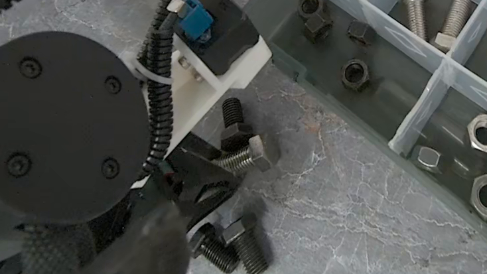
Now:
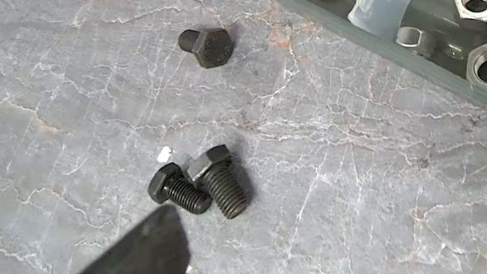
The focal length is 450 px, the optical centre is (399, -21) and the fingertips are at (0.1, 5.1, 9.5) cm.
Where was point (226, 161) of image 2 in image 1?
[253, 228]
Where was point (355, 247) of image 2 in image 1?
out of view
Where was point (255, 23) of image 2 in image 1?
[289, 103]
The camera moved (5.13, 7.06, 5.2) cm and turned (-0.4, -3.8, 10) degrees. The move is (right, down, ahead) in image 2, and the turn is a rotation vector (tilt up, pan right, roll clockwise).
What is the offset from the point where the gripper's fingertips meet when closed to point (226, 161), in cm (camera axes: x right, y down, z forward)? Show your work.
In image 1: (253, 228)
Lens distortion: small
Corrected for the turn = (253, 228) rotated by (0.4, 3.8, -10) degrees = (330, 239)
Parallax in x = 330 - 226 = 104 px
Pixels from centre = 330 - 399 = -69 px
Depth = (focal length * move right - pixels from centre * move ahead) / parallax = (450 * 5.13 - (-69) * 5.2) / 104 = (2308.5 - (-358.8)) / 104 = 2667.3 / 104 = 25.6 cm
Right of the camera: about -10.0 cm
Down from the camera: about 9.7 cm
Offset = (right, down, depth) - fingertips = (-10.0, 9.7, 25.6) - (0.1, 5.1, 9.5) = (-10.1, 4.6, 16.1) cm
Would closing now pinch that exact spot? no
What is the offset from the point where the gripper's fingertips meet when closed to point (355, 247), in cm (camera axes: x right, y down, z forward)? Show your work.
In image 1: out of view, so can't triangulate
Depth by eye: about 22.4 cm
Right of the camera: about -2.2 cm
Down from the camera: about 12.5 cm
Offset = (right, down, depth) - fingertips = (-2.2, 12.5, 22.4) - (0.1, 5.1, 9.5) = (-2.3, 7.4, 12.9) cm
Would closing now pinch that exact spot? no
